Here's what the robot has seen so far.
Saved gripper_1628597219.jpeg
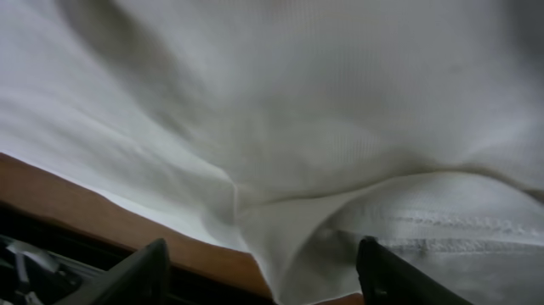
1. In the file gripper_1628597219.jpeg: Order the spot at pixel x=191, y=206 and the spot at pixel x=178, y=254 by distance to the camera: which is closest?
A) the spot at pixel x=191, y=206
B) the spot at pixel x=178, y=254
A) the spot at pixel x=191, y=206
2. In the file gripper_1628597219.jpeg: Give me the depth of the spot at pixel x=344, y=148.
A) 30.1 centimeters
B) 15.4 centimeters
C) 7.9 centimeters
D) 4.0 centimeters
C) 7.9 centimeters
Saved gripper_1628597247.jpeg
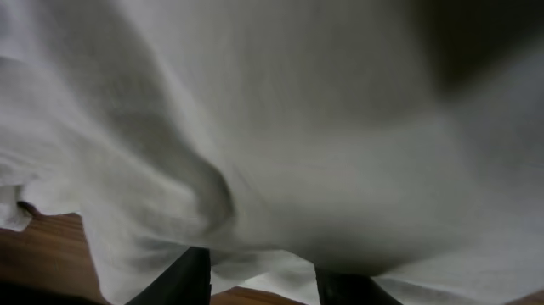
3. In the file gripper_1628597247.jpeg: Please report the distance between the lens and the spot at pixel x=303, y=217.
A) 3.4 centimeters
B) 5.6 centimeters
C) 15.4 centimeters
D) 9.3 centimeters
D) 9.3 centimeters
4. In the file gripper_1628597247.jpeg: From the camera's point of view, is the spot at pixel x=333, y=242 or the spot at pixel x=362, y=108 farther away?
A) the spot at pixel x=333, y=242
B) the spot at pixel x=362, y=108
A) the spot at pixel x=333, y=242
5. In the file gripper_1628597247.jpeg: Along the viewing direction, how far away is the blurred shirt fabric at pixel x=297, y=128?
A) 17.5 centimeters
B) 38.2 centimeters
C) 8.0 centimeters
C) 8.0 centimeters
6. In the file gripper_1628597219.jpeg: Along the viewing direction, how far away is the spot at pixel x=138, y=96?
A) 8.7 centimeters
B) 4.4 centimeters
A) 8.7 centimeters
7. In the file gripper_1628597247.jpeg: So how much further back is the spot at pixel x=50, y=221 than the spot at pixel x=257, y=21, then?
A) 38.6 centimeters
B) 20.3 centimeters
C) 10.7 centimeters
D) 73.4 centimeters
C) 10.7 centimeters
